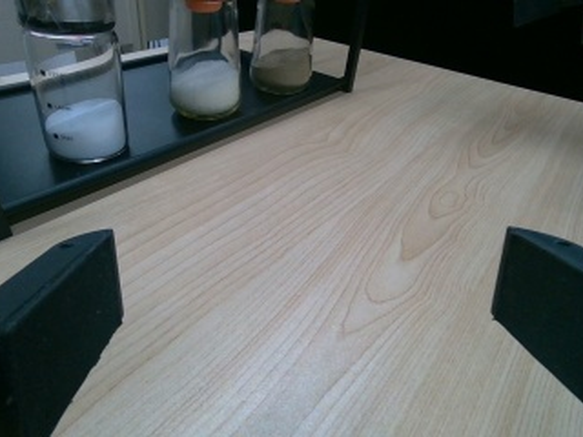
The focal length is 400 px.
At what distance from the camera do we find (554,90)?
1.955 feet

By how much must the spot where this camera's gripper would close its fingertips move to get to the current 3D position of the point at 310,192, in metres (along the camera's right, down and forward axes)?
(0.012, -0.027, 0.177)

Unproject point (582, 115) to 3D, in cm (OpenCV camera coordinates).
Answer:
(33.6, -11.9, 48.0)

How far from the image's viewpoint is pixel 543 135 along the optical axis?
42.1cm

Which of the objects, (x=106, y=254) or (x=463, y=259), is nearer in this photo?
(x=106, y=254)

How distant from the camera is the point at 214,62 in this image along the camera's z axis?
0.32 metres

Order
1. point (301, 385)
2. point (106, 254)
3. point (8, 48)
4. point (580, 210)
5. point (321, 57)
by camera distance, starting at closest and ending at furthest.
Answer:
point (106, 254)
point (301, 385)
point (580, 210)
point (321, 57)
point (8, 48)

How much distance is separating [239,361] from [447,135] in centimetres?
32.1

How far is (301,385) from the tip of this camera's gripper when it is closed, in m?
0.08

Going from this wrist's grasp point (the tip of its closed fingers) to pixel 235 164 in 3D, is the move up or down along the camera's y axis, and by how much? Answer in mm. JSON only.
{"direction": "up", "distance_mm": 50}

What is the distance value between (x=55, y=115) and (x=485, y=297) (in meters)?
0.28

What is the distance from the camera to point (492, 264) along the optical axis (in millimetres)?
247

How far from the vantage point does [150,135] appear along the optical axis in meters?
0.31

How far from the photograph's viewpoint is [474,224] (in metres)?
0.28

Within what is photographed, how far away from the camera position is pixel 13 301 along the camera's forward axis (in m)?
0.06

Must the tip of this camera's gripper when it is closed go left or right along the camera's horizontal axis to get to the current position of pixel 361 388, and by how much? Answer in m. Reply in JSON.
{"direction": "right", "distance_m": 0.027}

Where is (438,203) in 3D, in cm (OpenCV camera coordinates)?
(10.7, -1.1, 29.8)

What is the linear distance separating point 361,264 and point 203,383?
0.11m

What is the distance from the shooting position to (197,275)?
210 millimetres

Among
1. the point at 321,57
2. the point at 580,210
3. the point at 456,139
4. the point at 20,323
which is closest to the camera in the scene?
the point at 20,323

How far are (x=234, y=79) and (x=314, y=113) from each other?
9.9cm

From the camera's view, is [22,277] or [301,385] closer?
[22,277]

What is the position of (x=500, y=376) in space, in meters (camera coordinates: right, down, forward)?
(0.092, 0.070, 0.182)

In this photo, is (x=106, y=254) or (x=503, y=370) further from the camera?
(x=503, y=370)

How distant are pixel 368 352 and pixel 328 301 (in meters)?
0.03

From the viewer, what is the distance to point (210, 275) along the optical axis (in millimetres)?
211

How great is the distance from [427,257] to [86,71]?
24.1cm
